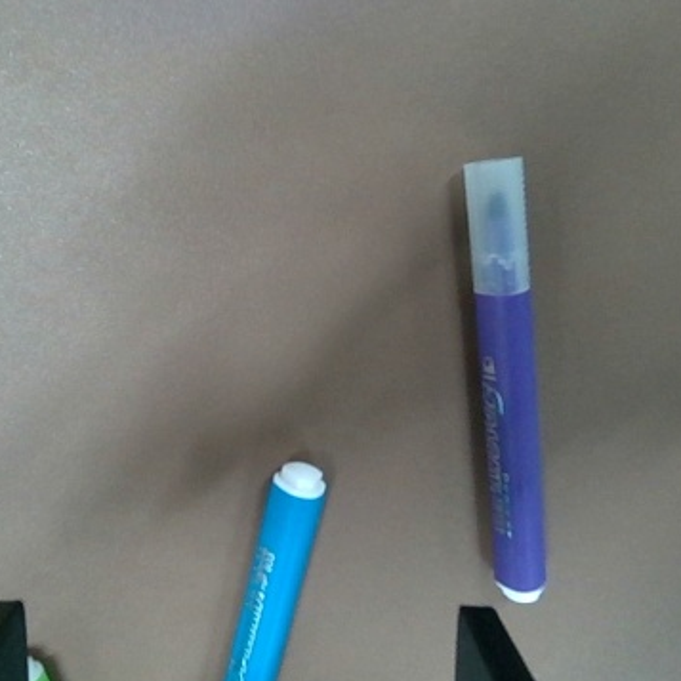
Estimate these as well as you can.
Counting pixel columns from the left edge, does the purple marker located at (512, 409) sit in a lower-numbered column than the blue marker located at (262, 628)?
Answer: No
If I slice the image with a vertical cut through the gripper, which piece, left or right, would contain the purple marker located at (512, 409)?
Answer: Right
